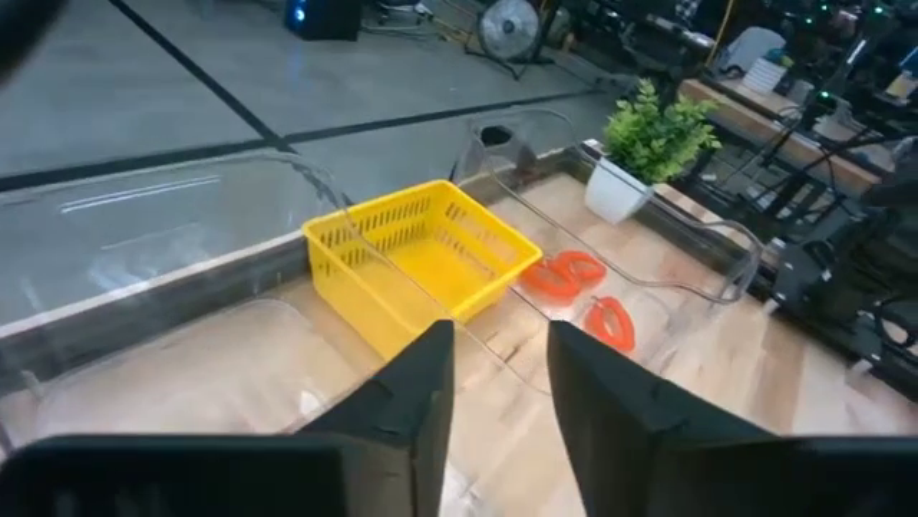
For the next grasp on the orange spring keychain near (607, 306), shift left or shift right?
Right.
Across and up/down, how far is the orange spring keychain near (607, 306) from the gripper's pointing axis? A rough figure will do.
Right: 13 cm, down: 14 cm.
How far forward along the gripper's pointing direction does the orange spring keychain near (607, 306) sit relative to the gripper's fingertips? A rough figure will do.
Around 31 cm.
